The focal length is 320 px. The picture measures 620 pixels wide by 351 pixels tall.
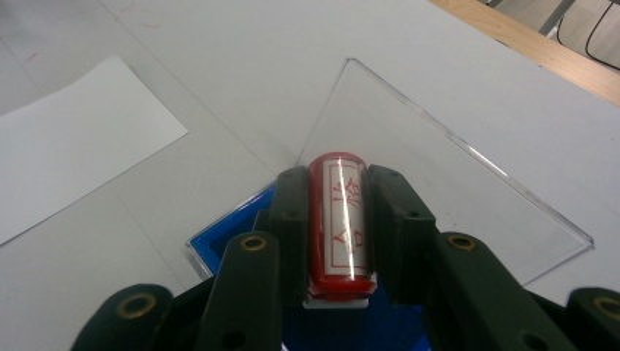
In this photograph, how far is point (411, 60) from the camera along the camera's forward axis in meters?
0.318

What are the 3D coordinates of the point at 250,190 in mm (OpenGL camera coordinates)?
(-41, -11, -225)

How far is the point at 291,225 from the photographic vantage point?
0.254ft

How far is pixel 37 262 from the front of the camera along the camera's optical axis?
187mm

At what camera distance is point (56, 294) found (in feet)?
0.587

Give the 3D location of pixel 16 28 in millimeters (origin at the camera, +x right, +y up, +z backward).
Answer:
(-270, 135, -292)

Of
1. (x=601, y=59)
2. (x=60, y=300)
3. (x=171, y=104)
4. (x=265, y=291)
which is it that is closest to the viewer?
(x=265, y=291)

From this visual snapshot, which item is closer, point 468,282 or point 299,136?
point 468,282

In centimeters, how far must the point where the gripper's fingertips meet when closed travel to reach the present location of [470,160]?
9.2

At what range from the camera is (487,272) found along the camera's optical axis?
6.1 cm

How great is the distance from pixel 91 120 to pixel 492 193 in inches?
10.98

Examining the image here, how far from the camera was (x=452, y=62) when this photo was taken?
322 mm

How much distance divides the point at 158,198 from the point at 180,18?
207mm

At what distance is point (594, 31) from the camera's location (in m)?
1.474

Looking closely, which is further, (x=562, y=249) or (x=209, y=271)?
(x=209, y=271)

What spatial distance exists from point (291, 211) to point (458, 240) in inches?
1.57

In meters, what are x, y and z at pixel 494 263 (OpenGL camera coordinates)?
(0.037, -0.018, -0.064)

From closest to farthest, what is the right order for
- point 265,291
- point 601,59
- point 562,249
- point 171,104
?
point 265,291 < point 562,249 < point 171,104 < point 601,59

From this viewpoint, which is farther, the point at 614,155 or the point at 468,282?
the point at 614,155

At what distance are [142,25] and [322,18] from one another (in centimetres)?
18.3

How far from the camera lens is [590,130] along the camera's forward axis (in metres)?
0.287

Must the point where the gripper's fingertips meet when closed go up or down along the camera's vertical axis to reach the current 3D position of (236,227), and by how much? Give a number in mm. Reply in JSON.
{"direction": "down", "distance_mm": 25}

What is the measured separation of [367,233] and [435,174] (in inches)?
4.26

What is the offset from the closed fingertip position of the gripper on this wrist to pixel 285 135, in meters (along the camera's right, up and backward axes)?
(-0.028, 0.038, -0.141)

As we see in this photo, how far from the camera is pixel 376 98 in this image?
0.171 metres

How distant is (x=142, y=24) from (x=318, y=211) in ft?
1.041

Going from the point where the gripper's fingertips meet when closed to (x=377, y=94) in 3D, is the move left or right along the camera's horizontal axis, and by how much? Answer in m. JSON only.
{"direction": "right", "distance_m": 0.028}
